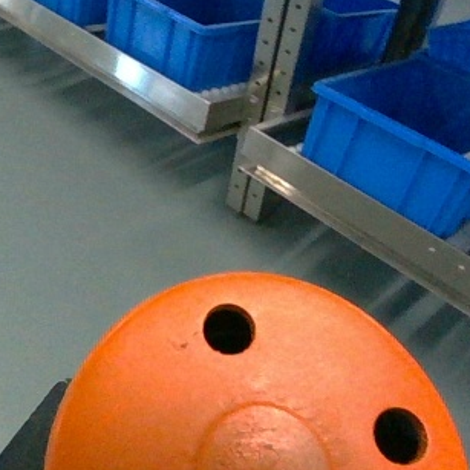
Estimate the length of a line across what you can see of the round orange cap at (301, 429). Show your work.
Actual size ≈ 4.6 cm
Edge pixels: (52, 429), (455, 429)
Size in the image = 455 - 52 = 403 px
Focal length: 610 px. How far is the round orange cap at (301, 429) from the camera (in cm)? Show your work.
Depth = focal length × actual size / size in the image = 610 × 4.6 / 403 = 7.0 cm
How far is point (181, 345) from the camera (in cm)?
7.0
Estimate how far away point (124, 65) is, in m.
1.54
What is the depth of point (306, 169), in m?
1.25
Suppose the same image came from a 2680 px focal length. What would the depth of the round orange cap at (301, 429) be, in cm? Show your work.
Depth = focal length × actual size / size in the image = 2680 × 4.6 / 403 = 30.6 cm
